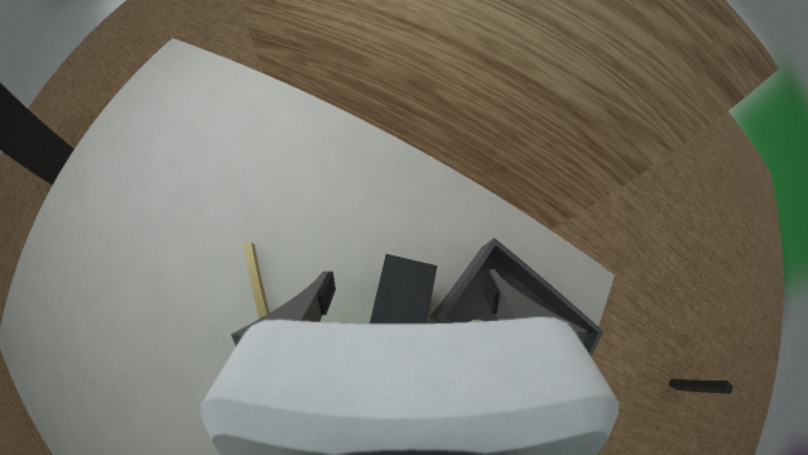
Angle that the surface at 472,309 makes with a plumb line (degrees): 90
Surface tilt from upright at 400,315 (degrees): 90
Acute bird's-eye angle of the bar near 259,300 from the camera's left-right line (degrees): 71
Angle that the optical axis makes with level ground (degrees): 71
